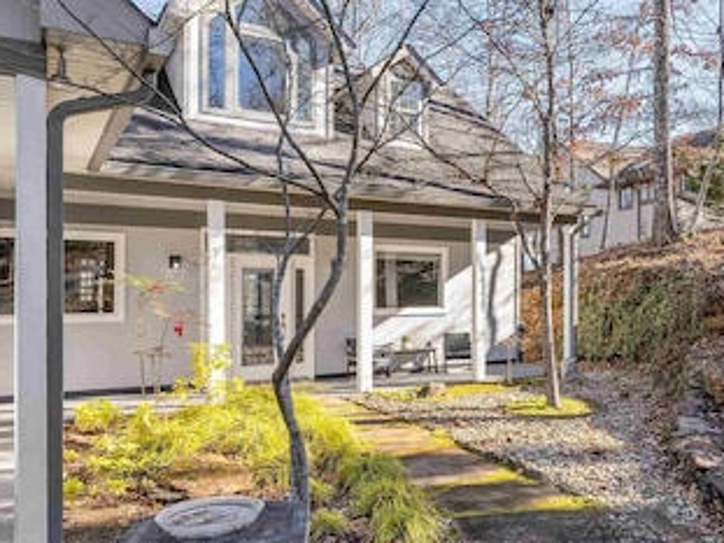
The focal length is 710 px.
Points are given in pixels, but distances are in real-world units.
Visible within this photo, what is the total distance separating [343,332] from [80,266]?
3994mm

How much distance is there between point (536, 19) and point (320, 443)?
17.5 ft

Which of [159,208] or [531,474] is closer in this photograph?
[531,474]

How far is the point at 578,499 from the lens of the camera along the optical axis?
495 centimetres

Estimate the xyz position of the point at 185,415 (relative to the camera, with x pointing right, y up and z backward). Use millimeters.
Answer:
(-1574, -1345, -7065)

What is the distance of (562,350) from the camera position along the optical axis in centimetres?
1317

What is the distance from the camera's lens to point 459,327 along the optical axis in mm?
13109

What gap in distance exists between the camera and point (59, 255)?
16.0 feet

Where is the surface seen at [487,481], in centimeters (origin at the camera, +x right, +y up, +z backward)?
(102, -169, -561)

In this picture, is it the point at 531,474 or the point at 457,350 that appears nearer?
the point at 531,474

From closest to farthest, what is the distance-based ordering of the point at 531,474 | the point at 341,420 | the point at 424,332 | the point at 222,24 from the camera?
the point at 531,474 → the point at 341,420 → the point at 222,24 → the point at 424,332

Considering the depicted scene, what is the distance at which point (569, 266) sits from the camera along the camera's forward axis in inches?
458

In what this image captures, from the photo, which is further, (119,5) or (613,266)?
(613,266)

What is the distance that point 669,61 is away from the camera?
12.3m

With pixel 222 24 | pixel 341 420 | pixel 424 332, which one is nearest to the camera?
pixel 341 420

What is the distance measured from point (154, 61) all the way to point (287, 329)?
8.09m

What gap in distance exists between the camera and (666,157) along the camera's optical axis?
12.7 meters

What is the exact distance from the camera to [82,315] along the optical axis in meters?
10.8

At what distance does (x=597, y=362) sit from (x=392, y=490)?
862 centimetres

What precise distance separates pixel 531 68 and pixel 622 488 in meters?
5.37

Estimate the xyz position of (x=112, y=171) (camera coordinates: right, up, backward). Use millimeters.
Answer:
(-2671, 1113, -8639)

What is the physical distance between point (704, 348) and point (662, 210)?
5635mm

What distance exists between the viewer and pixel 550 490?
522cm
